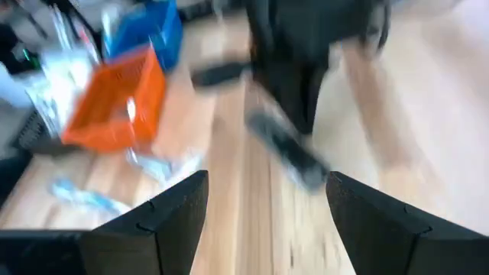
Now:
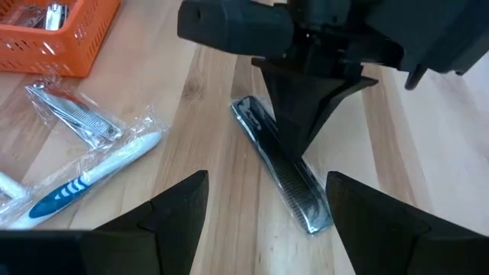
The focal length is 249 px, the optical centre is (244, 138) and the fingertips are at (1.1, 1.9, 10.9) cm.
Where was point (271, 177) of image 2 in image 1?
[279, 162]
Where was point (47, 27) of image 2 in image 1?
[129, 116]
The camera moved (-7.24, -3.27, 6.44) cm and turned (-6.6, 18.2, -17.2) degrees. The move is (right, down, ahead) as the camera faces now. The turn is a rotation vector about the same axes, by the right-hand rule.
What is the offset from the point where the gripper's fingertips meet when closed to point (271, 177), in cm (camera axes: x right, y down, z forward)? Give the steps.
In image 1: (279, 162)
Lens distortion: small
With the camera's turn undone = (279, 162) rotated by (6.6, -18.2, 17.2) degrees = (196, 131)
Disparity in x = 196 - 271 = -75 px
Pixels from centre = 196 - 244 = -48 px
Depth = (focal length * move right - pixels from centre * move ahead) / disparity = (249 * (-7.24) - (-48) * 6.44) / (-75) = (-1802.76 - (-309.12)) / (-75) = -1493.64 / (-75) = 19.9 cm
Right of the camera = (x - centre x) * depth / focal length = (271 - 244) * 19.9 / 249 = 2.2 cm
Down from the camera = (y - centre y) * depth / focal length = (177 - 138) * 19.9 / 249 = 3.1 cm
Offset = (right, down, depth) - fingertips = (2.2, 3.1, 19.9) - (1.1, 1.9, 10.9) = (1.1, 1.2, 9.0) cm
Between the fingers? no
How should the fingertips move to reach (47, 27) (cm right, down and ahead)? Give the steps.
In image 1: (129, 116)
Lens distortion: small, but the parallax is too slight for a reliable depth
Depth: about 22.3 cm
Right of the camera: about -17.8 cm
Down from the camera: about -10.1 cm
Offset = (right, down, depth) - fingertips = (-17.8, -10.1, 22.3) - (1.1, 1.9, 10.9) = (-18.9, -12.0, 11.4) cm
Between the fingers? no
